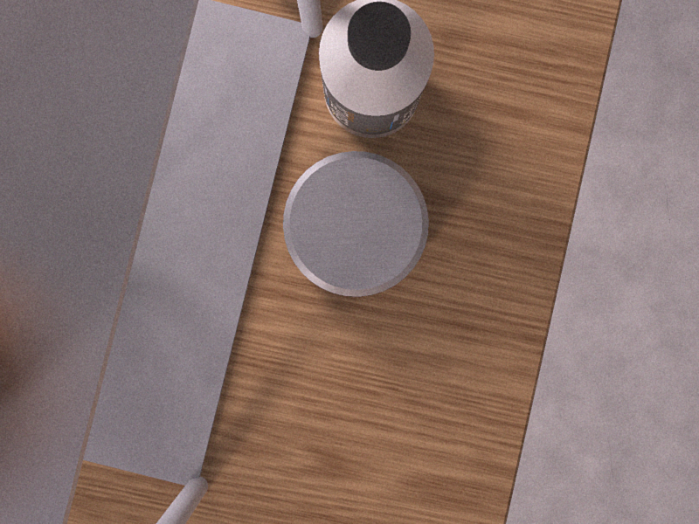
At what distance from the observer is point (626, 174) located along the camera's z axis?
4.616ft

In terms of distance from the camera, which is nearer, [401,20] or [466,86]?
[401,20]

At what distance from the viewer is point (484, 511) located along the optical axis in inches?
22.75

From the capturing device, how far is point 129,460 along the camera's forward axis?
57.3 centimetres

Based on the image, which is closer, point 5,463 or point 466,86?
point 5,463

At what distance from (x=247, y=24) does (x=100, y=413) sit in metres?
0.254

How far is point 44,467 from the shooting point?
25.4 centimetres

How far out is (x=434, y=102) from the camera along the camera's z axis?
1.904 ft

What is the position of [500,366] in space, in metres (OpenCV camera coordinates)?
(0.093, 0.064, 0.579)

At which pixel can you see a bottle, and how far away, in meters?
(375, 65), 0.445 meters

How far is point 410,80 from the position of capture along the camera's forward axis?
1.553 feet

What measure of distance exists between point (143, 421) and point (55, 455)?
326 millimetres

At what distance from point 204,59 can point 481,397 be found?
0.881 ft

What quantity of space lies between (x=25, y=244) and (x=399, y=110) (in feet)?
0.916

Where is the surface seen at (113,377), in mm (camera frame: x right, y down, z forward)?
(-144, 71, 573)

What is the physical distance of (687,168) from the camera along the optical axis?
140.7 centimetres

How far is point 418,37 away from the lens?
0.470 meters

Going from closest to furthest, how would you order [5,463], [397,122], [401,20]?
1. [5,463]
2. [401,20]
3. [397,122]
